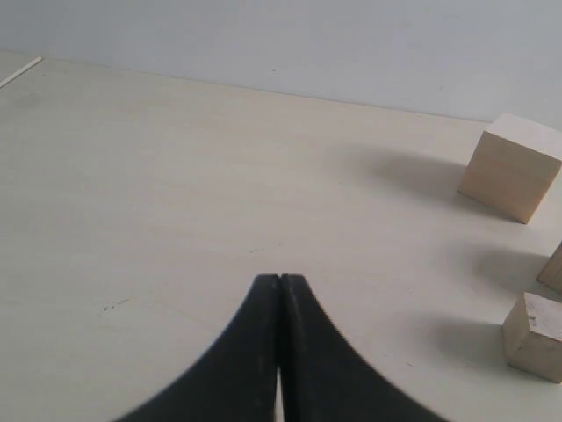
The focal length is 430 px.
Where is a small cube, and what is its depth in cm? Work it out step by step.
Pixel: (514, 166)
Edge pixels: (494, 206), (535, 123)
Apparent size = √((535 − 494)² + (206 − 123)²) = 93 px
True size ≈ 9.9 cm
Distance = focal length × true size / apparent size = 430 × 9.9 / 93 = 45.8 cm
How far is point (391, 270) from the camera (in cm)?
38.6
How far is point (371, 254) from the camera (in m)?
0.399
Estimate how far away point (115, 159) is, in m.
0.476
